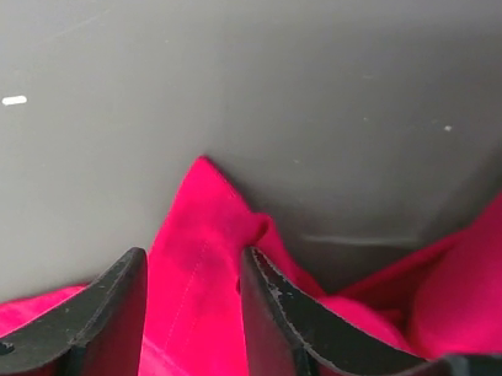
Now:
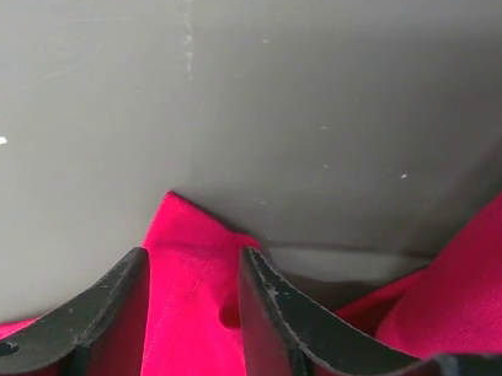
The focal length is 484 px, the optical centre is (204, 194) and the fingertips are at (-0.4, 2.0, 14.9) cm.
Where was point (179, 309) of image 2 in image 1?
[201, 284]
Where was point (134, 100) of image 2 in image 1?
[164, 52]
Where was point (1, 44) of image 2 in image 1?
out of view
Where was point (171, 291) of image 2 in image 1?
[194, 268]
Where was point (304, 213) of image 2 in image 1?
[338, 174]
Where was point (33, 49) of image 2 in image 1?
out of view
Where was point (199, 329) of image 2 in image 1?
[226, 301]
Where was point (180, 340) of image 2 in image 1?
[206, 314]
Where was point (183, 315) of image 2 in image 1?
[206, 290]
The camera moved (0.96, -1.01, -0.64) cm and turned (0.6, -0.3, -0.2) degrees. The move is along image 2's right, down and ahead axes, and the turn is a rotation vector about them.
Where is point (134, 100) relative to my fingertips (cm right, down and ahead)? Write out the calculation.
Match in image 1: (164, 52)
Lens distortion: small
Corrected for the turn = (164, 52) rotated by (-0.6, 0.3, 0.2) degrees = (167, 57)
Disparity in y = 57 - 100 = -43 px
Pixels from centre = 57 - 194 = -137 px
Depth = (focal length × move down - pixels from centre × move ahead) / disparity = (484 × (-1.01) - (-137) × (-0.64)) / (-43) = (-488.84 - 87.68) / (-43) = -576.52 / (-43) = 13.4 cm
Right of the camera = (x - centre x) × depth / focal length = (134 - 204) × 13.4 / 484 = -1.9 cm
Down from the camera = (y - centre y) × depth / focal length = (100 - 194) × 13.4 / 484 = -2.6 cm
Offset = (right, down, depth) - fingertips = (-1.9, -2.6, 13.4) - (-0.4, 2.0, 14.9) = (-1.5, -4.6, -1.5) cm
Between the fingers? no
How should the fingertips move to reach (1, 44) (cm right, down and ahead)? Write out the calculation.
Match in image 1: out of view, so can't triangulate
Estimated depth ≈ 13.1 cm
Right of the camera = (x - centre x) × depth / focal length = (1 - 204) × 13.1 / 484 = -5.5 cm
Down from the camera = (y - centre y) × depth / focal length = (44 - 194) × 13.1 / 484 = -4.1 cm
Offset = (right, down, depth) - fingertips = (-5.5, -4.1, 13.1) - (-0.4, 2.0, 14.9) = (-5.1, -6.1, -1.8) cm
Between the fingers? no
